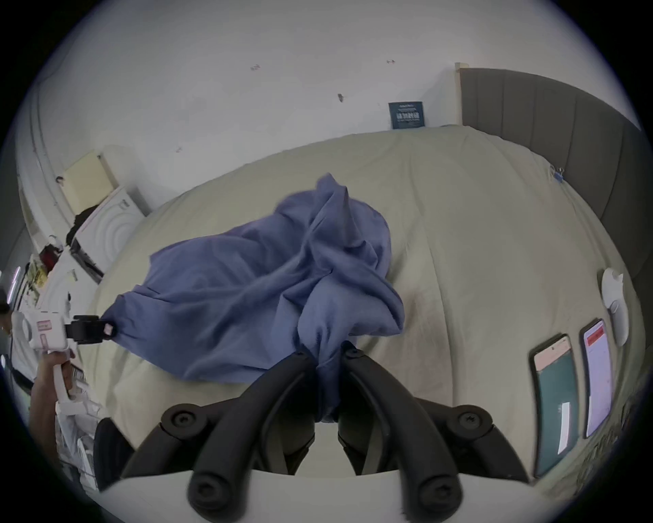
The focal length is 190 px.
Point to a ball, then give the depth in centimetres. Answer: I can't tell, because I don't see any ball.
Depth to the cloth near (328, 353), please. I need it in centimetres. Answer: The depth of the cloth near (328, 353) is 9.6 cm.
